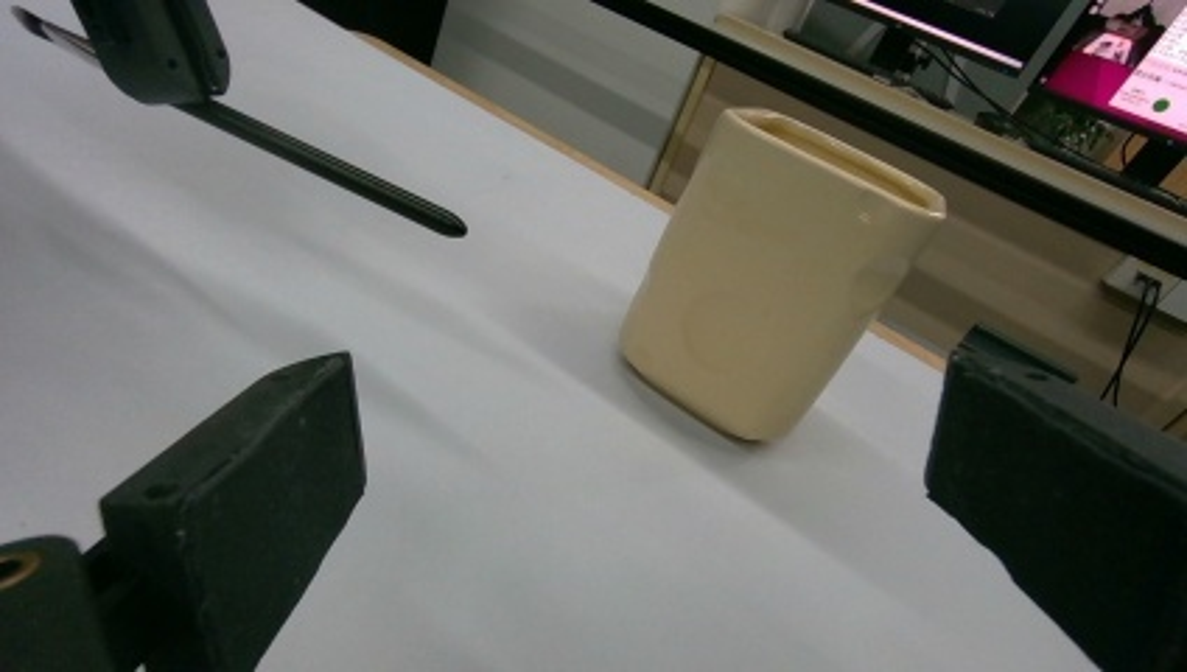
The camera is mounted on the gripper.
1. I need the length of the cup @ (776,264). Answer in a sentence.
I'd guess 13.0 centimetres.
2. How far should the jaws open to grab the cup @ (776,264)? Tell me briefly.
Just about 7.8 centimetres.
